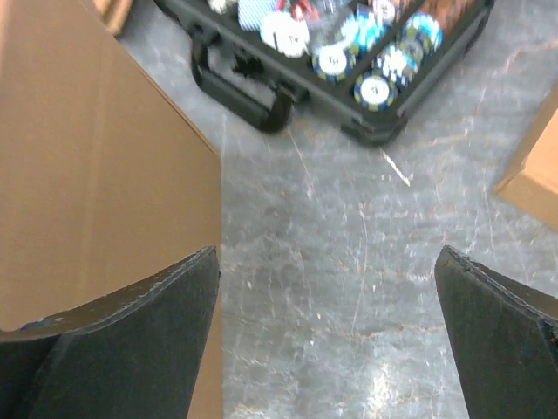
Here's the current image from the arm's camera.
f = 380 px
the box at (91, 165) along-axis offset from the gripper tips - 6.3 centimetres
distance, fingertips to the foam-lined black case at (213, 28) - 33.6 centimetres
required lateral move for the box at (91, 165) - left
